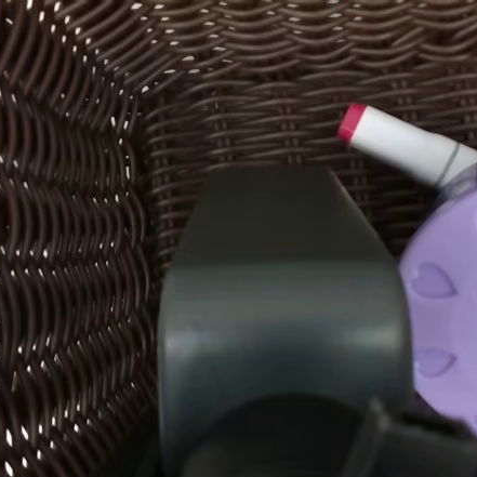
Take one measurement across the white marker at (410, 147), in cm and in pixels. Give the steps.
Physical size ~ 1.5 cm
Endpoints: (400, 169), (419, 128)
Size in the image = sqrt((419 - 400)**2 + (169 - 128)**2) = 45 px
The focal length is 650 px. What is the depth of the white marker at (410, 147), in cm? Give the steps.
Distance = focal length * physical size / size in the image = 650 * 1.5 / 45 = 21.7 cm
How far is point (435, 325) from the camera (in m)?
0.17
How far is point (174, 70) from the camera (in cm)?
23.5
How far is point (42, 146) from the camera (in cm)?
18.9
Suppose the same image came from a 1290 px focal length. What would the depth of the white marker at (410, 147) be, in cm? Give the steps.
Distance = focal length * physical size / size in the image = 1290 * 1.5 / 45 = 43.0 cm
